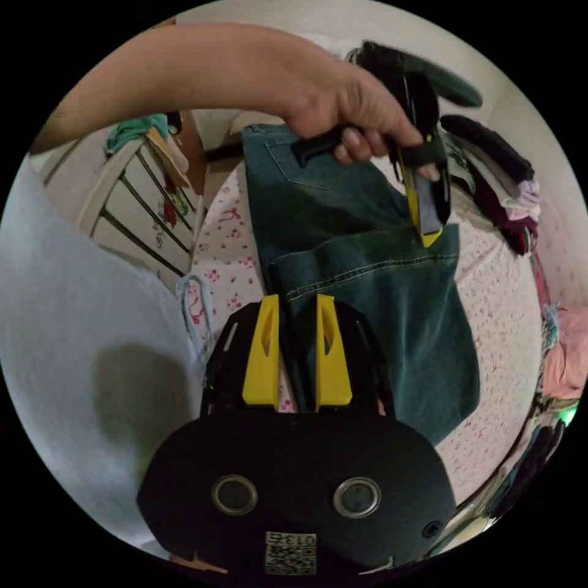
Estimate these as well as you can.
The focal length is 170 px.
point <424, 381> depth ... 16 centimeters
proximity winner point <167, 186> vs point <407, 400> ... point <407, 400>
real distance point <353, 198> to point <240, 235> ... 18 centimeters
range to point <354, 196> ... 23 centimeters
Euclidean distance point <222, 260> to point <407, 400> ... 29 centimeters
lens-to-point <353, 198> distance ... 23 centimeters
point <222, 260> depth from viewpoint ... 21 centimeters
